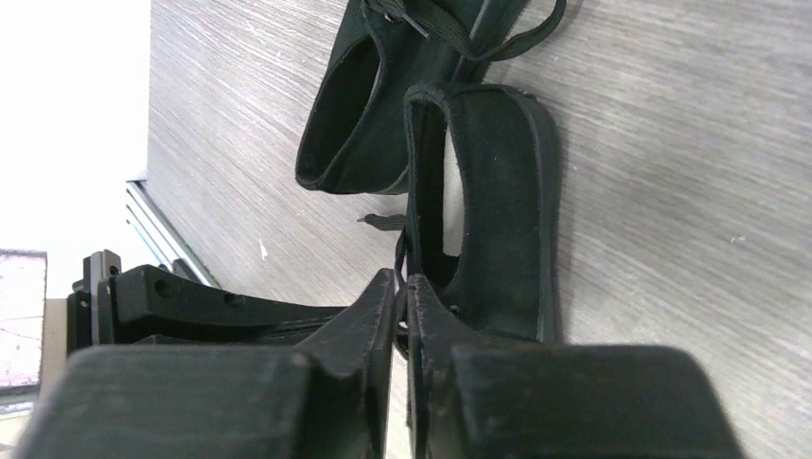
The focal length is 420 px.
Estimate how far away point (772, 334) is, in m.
0.166
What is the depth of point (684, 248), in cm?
18.1
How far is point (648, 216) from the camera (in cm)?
18.8
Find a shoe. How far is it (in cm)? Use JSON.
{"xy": [491, 279], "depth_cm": 19.4}
